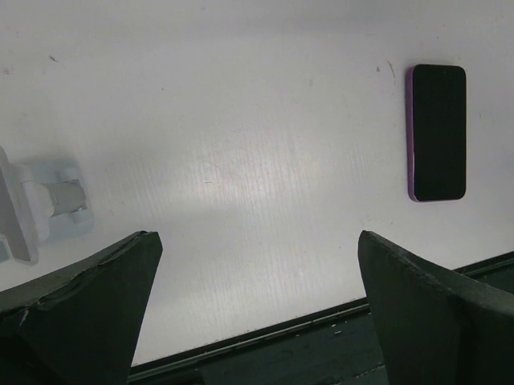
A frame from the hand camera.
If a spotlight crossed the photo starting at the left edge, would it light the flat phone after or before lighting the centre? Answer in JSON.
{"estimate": "after"}
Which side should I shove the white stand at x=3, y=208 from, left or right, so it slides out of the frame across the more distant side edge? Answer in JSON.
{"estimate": "left"}
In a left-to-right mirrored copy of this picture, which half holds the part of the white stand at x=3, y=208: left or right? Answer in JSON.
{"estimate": "right"}
